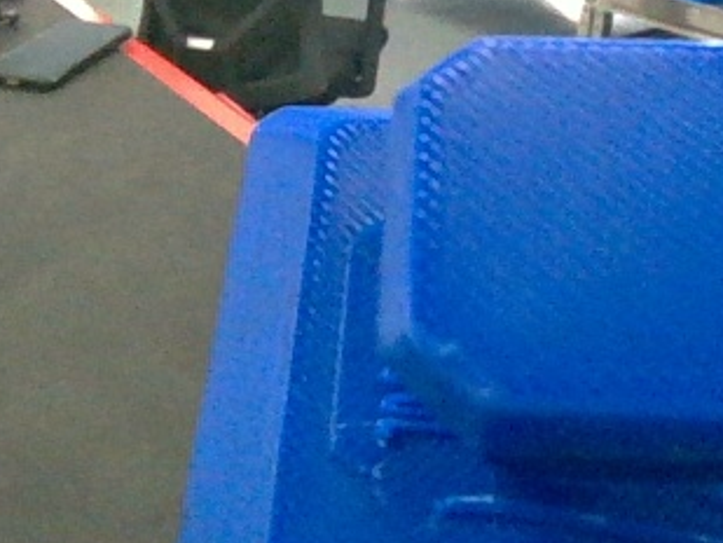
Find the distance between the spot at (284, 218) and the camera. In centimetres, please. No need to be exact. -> 7 cm
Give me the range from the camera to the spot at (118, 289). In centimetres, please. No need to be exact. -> 63 cm
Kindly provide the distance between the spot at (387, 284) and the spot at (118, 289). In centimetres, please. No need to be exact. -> 59 cm
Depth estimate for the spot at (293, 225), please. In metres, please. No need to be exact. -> 0.07 m
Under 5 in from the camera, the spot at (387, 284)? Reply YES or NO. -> YES
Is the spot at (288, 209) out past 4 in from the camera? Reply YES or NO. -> NO
